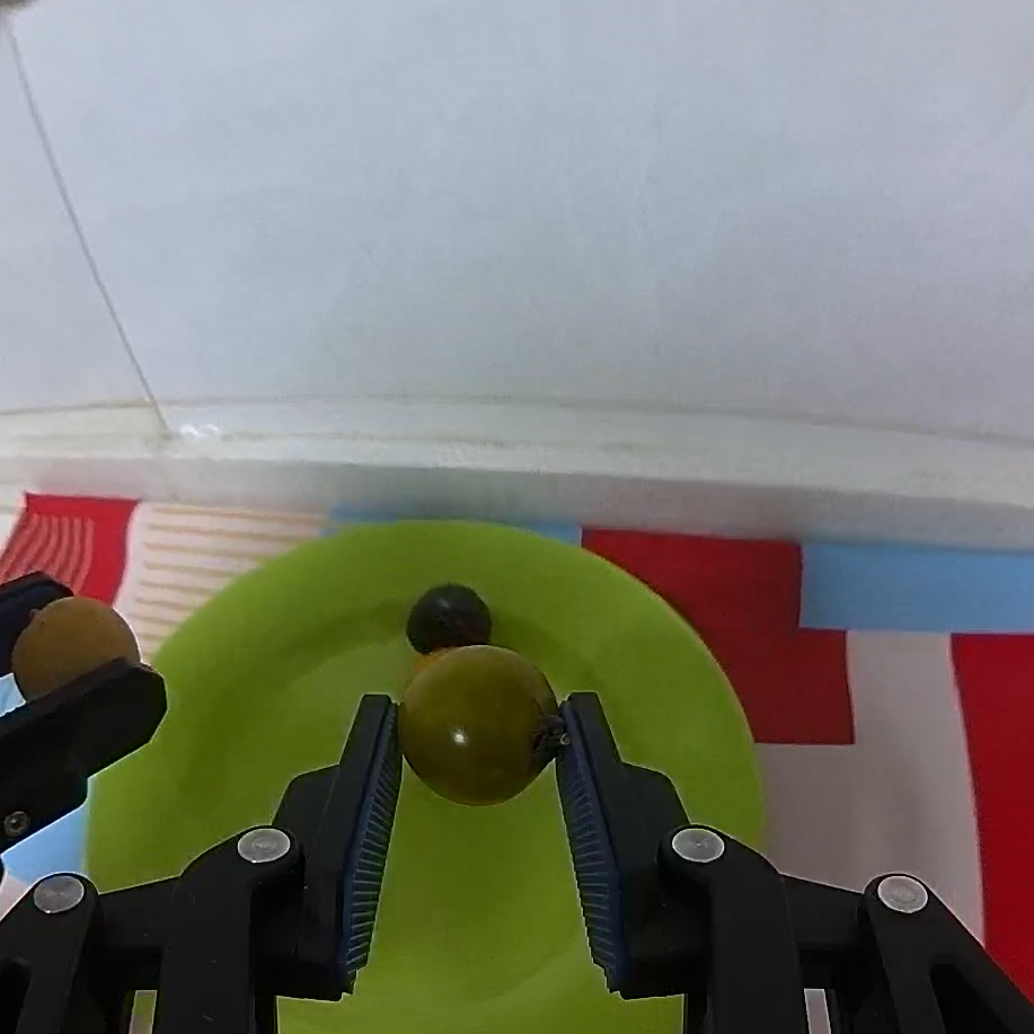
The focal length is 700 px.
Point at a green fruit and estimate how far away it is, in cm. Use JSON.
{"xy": [477, 716], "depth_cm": 11.0}
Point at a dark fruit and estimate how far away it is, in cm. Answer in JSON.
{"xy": [452, 615], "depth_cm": 23.0}
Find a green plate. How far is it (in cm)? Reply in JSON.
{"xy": [477, 1026], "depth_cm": 15.6}
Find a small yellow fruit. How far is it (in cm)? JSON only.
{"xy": [76, 635], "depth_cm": 11.6}
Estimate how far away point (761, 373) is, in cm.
22.0
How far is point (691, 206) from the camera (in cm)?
18.2
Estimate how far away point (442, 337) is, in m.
0.236
